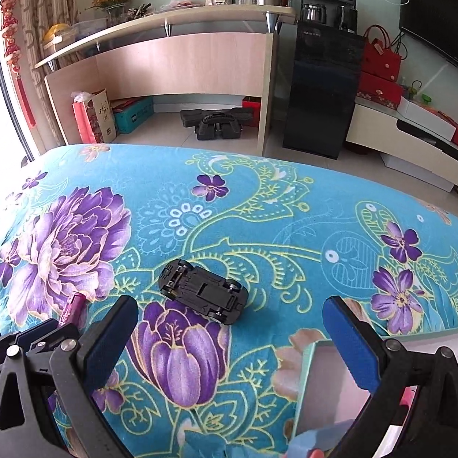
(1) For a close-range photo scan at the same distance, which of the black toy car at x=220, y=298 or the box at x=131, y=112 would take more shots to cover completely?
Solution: The box.
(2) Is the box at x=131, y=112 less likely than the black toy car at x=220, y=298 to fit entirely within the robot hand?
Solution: Yes.
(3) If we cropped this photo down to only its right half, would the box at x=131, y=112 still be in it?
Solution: No.
